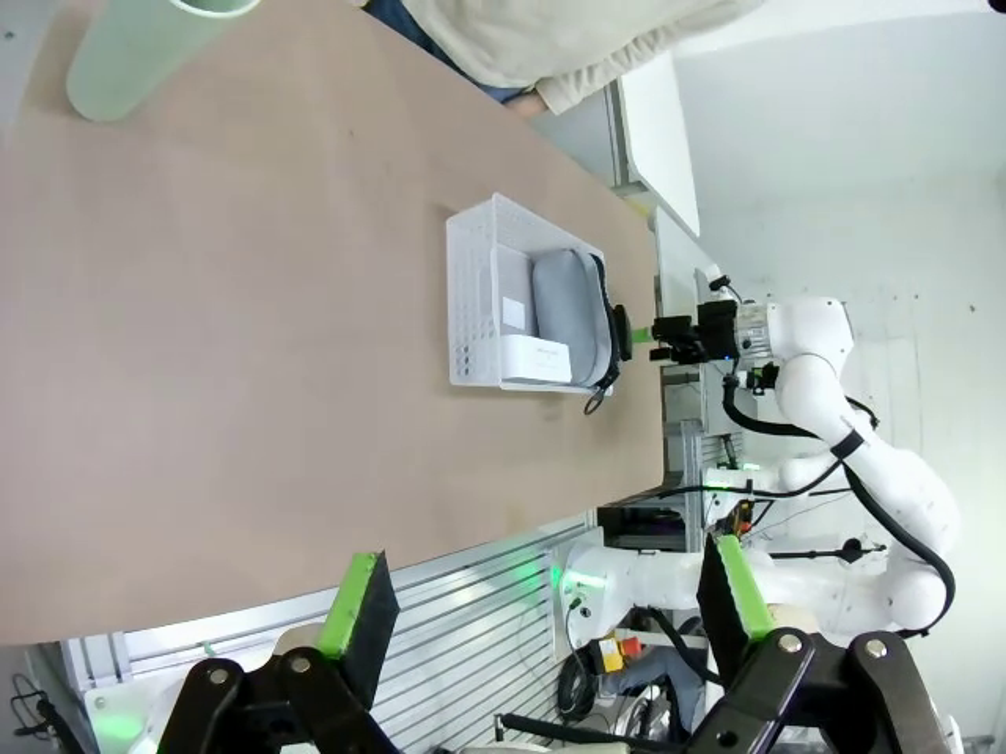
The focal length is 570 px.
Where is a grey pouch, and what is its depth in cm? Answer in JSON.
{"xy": [574, 313], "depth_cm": 75.6}
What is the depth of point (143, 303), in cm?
34.6
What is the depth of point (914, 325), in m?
2.782
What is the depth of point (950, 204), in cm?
259.8
